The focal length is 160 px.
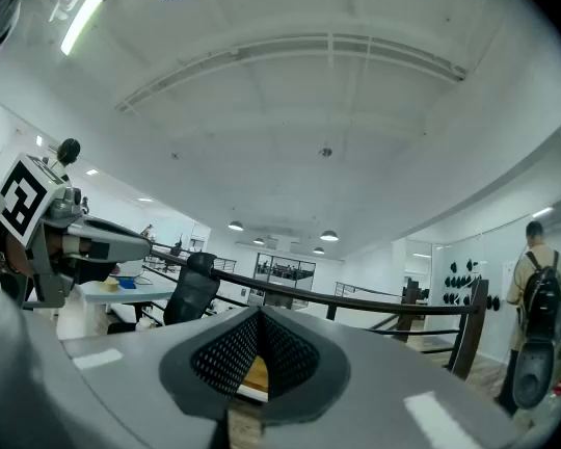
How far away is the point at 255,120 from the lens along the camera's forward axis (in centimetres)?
249.1

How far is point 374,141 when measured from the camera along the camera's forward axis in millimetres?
2528

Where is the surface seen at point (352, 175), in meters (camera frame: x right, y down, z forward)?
(1.645, -1.116, 3.385)

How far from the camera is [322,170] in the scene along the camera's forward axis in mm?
3425

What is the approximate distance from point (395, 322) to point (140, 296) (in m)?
3.440

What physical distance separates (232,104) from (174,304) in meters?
2.931

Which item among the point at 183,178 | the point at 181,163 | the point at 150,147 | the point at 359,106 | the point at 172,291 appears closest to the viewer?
the point at 172,291

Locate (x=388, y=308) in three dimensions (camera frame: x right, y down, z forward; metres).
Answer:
(0.849, 0.635, 1.024)

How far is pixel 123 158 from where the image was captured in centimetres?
268.1

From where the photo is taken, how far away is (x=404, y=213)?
252.6 cm

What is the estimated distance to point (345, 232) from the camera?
5665mm

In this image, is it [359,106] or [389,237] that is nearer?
[359,106]

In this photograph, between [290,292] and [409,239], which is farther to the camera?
[409,239]

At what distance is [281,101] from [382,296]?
3610mm

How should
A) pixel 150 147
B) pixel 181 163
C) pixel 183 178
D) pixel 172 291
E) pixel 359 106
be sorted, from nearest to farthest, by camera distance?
1. pixel 172 291
2. pixel 359 106
3. pixel 150 147
4. pixel 181 163
5. pixel 183 178

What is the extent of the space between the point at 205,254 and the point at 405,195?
3.286m

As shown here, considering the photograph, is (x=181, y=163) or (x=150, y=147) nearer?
(x=150, y=147)

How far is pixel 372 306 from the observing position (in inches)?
41.24

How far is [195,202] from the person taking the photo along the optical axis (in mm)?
4738

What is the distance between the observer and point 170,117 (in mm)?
2236

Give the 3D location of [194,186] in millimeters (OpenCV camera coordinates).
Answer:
(-2500, -1142, 4170)

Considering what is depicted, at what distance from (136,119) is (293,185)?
3.847 meters

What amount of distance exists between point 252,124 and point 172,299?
2.919 metres
